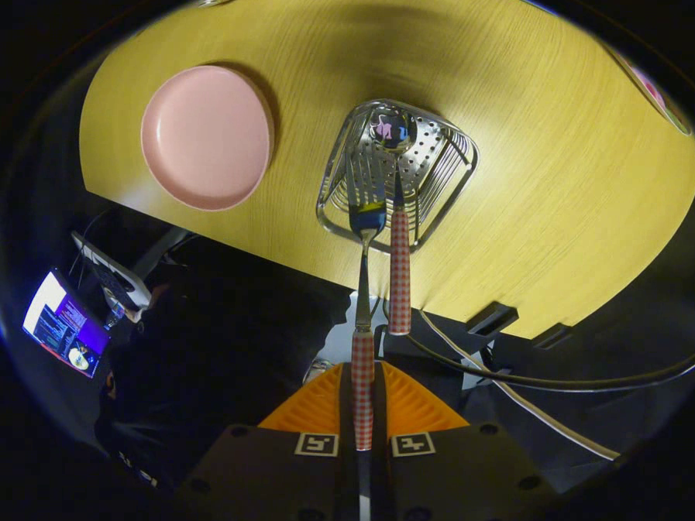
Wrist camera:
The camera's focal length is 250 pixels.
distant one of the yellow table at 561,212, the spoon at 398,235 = yellow table
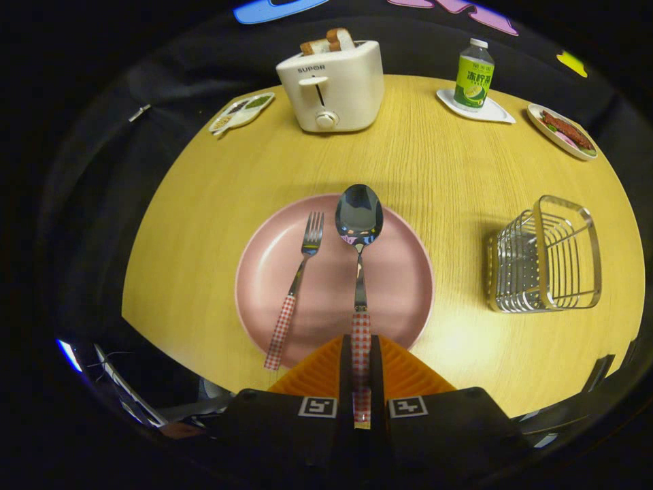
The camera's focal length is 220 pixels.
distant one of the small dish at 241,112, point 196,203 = small dish at 241,112
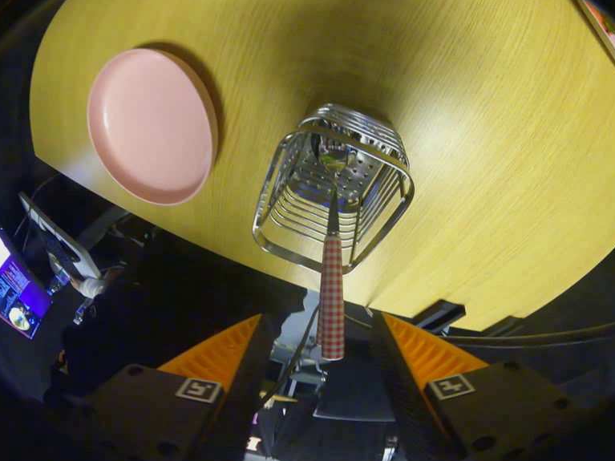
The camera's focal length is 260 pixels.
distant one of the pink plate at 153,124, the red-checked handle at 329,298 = pink plate
